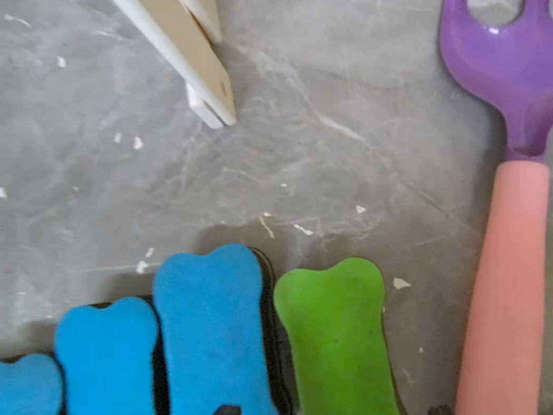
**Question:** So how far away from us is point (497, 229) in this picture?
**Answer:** 115mm.

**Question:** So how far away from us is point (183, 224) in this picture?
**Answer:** 155mm.

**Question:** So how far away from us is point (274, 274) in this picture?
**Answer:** 144mm.

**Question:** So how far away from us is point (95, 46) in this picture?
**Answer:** 175mm.

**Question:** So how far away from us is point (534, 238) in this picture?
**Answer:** 109mm.

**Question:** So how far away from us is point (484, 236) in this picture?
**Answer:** 128mm.

